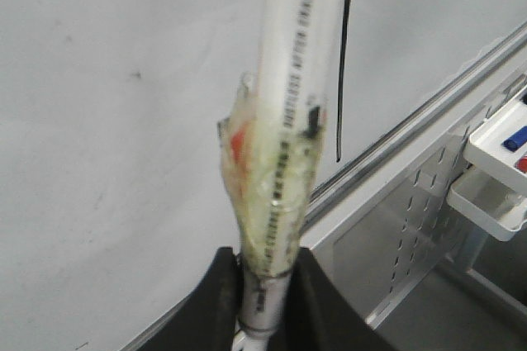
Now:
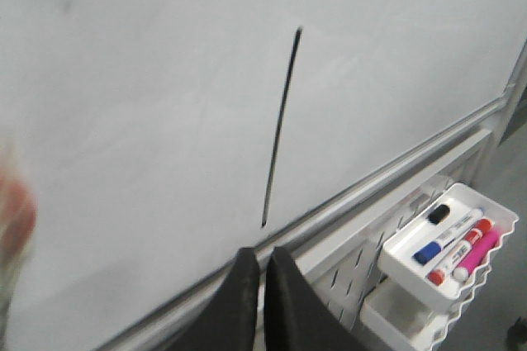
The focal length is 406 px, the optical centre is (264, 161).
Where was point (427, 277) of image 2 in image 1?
[516, 164]
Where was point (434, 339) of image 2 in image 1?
[524, 218]
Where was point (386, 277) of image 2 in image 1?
[472, 165]
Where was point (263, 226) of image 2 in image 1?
[338, 160]
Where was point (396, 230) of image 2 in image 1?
[484, 120]
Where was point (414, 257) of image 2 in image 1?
[503, 144]
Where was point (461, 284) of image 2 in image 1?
out of view
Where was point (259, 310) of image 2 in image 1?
[342, 229]
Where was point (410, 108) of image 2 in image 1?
[495, 5]
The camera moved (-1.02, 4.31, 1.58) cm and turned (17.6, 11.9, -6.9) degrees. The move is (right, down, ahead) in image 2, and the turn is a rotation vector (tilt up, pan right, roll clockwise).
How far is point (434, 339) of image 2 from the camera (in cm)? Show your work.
Same point in image 1: (524, 218)
Lens distortion: small
Corrected for the turn = (524, 218) rotated by (-17.6, -11.9, 6.9) degrees = (421, 369)
Parallax in y = 369 - 339 = 30 px
Pixels from centre = 369 - 161 = 208 px
Depth = (focal length * move down - pixels from centre * move ahead) / parallax = (406 * 4.31 - 208 * 1.58) / 30 = (1749.86 - 328.64) / 30 = 1421.22 / 30 = 47.4 cm
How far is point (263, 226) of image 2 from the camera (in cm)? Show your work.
Same point in image 1: (338, 160)
Lens distortion: small
Corrected for the turn = (338, 160) rotated by (-17.6, -11.9, 6.9) degrees = (246, 292)
Parallax in y = 292 - 226 = 66 px
Pixels from centre = 292 - 161 = 131 px
Depth = (focal length * move down - pixels from centre * move ahead) / parallax = (406 * 4.31 - 131 * 1.58) / 66 = (1749.86 - 206.98) / 66 = 1542.88 / 66 = 23.4 cm
